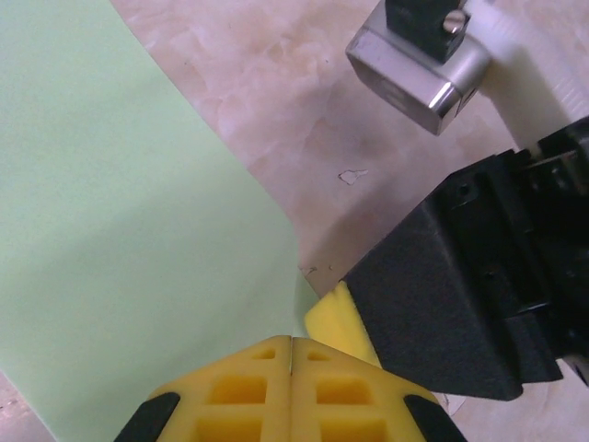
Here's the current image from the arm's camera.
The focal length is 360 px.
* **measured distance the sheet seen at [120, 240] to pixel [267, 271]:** 6cm
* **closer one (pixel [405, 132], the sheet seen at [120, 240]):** the sheet seen at [120, 240]
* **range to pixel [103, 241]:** 13cm
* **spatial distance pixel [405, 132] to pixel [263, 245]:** 10cm
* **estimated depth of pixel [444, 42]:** 10cm
